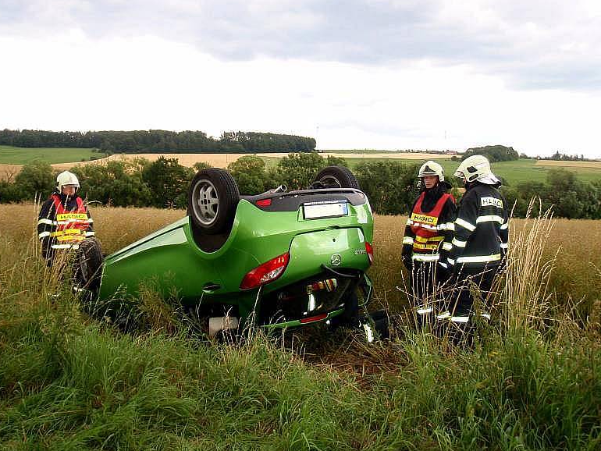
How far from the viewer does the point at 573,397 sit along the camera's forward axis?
90.1 inches

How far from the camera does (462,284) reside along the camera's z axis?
4.31 metres

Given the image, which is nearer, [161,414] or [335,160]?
[161,414]

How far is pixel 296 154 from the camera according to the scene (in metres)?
61.8

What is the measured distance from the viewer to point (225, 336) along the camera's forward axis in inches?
152

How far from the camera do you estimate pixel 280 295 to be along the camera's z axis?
3.73 m

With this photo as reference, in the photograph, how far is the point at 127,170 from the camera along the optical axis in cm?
5554

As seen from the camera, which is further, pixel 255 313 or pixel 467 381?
pixel 255 313

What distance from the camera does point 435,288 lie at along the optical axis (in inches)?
191

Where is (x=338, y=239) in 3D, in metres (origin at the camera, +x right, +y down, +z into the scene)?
(0.29, 0.11, 3.75)

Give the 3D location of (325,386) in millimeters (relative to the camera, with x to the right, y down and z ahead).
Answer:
(152, 993, 2996)

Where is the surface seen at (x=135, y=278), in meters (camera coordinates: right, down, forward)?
(-1.50, 0.48, 4.41)

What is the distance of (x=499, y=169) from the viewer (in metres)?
68.8

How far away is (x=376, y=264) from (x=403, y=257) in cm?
81

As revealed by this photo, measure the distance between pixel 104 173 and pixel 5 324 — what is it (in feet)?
176

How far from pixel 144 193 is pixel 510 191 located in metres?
39.1

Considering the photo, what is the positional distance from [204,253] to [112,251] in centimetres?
457

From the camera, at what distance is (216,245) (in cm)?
373

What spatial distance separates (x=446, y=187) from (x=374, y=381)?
2.50 metres

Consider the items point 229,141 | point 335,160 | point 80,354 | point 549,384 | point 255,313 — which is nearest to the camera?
point 549,384

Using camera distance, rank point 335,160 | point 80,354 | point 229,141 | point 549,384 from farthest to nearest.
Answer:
point 335,160
point 229,141
point 80,354
point 549,384

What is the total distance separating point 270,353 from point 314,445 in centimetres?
96

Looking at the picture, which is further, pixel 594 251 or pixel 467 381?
pixel 594 251
